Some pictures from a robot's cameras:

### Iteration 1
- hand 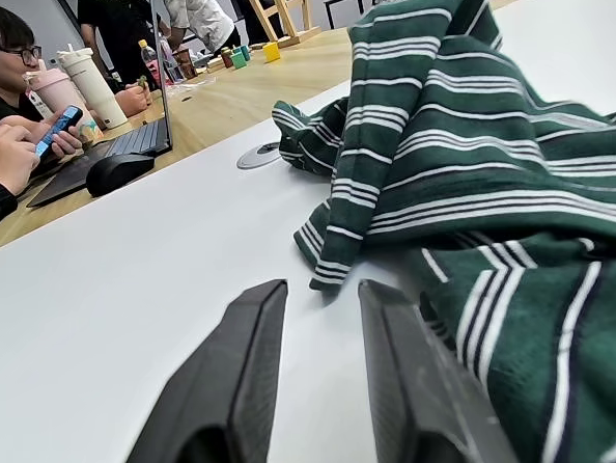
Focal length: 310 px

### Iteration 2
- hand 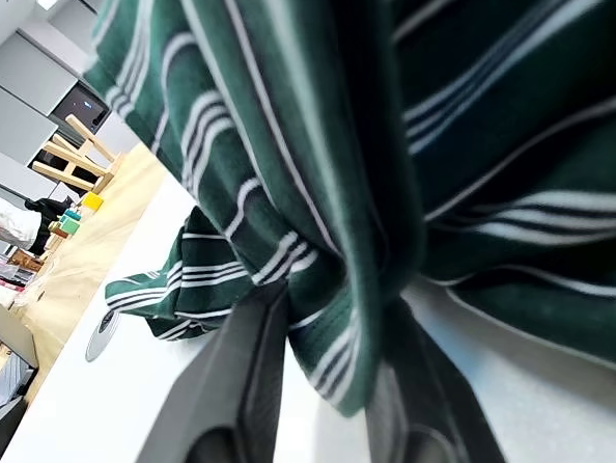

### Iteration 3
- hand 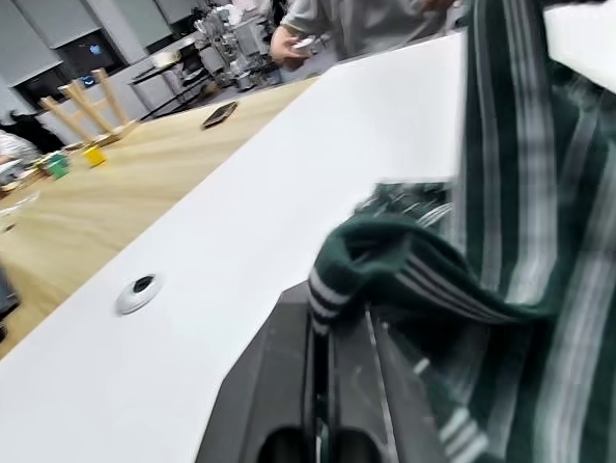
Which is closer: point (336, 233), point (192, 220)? point (336, 233)
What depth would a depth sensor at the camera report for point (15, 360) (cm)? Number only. 32.4
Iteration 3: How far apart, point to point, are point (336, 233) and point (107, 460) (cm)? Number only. 24.3
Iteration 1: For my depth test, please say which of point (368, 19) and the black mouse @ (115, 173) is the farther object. black mouse @ (115, 173)
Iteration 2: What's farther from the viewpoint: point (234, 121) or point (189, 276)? point (189, 276)
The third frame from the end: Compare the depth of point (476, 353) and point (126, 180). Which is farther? point (126, 180)
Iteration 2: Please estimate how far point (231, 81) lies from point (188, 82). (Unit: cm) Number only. 1.9
